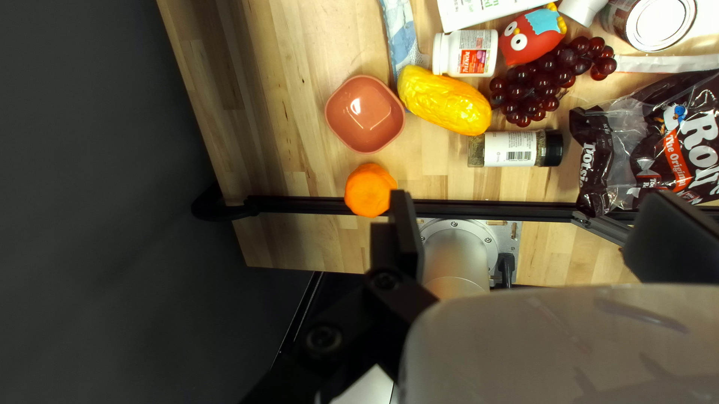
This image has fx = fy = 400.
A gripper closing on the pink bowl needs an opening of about nine centimetres.
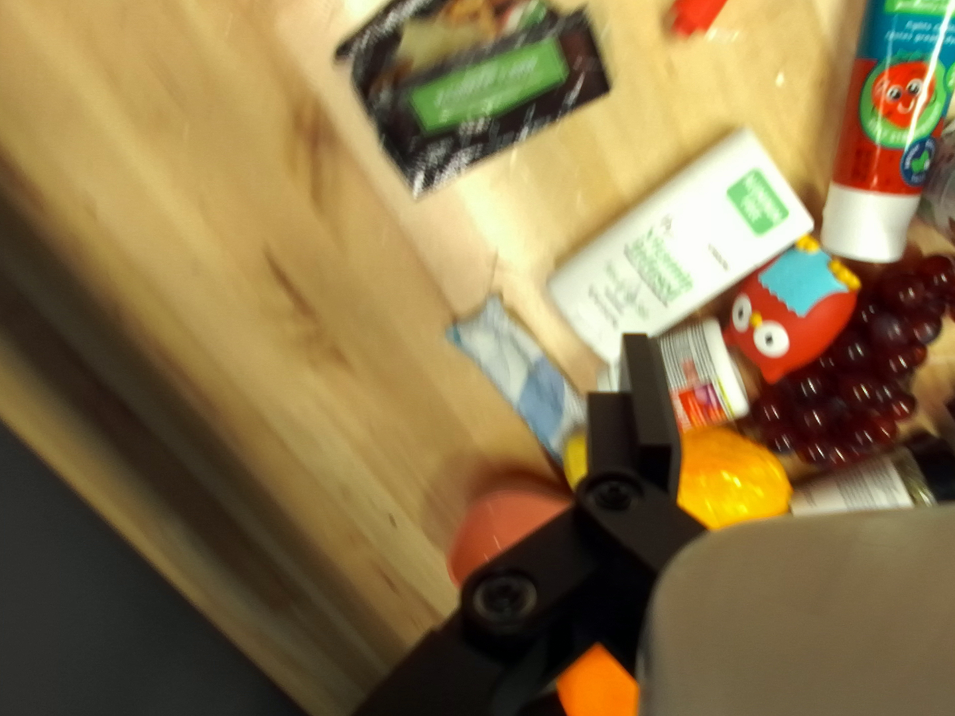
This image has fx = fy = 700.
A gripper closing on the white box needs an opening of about six centimetres.
